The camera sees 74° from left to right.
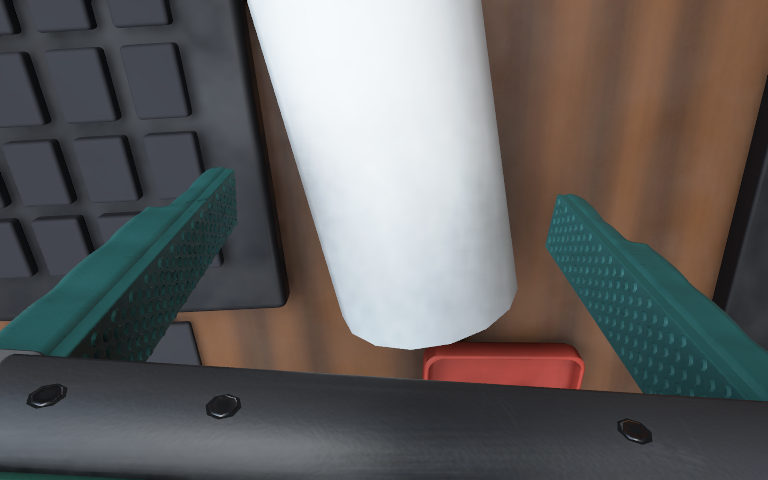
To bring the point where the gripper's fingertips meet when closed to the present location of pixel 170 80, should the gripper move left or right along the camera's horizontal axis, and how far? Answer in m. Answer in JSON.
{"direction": "left", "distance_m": 0.103}

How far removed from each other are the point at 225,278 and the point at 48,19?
147mm

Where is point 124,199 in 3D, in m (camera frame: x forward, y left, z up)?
(0.259, 0.133, 0.021)

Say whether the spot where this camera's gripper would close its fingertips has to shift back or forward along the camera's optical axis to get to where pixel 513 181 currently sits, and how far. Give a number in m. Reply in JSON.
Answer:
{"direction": "forward", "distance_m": 0.074}

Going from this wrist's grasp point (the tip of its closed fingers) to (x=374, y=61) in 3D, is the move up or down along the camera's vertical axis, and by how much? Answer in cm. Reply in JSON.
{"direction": "up", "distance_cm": 4.7}

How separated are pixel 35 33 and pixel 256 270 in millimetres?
152

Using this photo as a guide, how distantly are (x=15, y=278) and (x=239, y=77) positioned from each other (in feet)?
0.583

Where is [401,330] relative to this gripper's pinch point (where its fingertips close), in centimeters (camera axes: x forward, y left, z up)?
(1.1, -0.3, -5.2)

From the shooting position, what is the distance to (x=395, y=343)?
224mm

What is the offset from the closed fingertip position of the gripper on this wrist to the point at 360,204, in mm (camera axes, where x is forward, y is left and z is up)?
(-12, 14, 1)

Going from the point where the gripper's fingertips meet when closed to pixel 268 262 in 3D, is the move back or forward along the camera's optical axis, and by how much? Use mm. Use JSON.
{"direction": "forward", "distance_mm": 75}

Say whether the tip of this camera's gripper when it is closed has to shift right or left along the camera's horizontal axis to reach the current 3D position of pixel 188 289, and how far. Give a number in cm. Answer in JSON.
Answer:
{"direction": "left", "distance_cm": 6.5}

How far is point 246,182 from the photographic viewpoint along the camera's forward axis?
0.264 meters

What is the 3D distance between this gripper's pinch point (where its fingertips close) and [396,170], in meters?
0.024

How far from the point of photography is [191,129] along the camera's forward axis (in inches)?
9.91

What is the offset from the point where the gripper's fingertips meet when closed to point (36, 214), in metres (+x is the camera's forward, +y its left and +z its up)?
(0.063, 0.190, 0.001)

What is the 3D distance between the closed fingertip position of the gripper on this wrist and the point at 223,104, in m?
0.106

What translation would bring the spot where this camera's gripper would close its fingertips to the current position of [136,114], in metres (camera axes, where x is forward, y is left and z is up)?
(0.034, 0.123, 0.047)

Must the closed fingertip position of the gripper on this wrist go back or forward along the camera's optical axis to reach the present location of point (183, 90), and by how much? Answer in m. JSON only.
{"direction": "forward", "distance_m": 0.030}

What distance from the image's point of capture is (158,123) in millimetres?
251
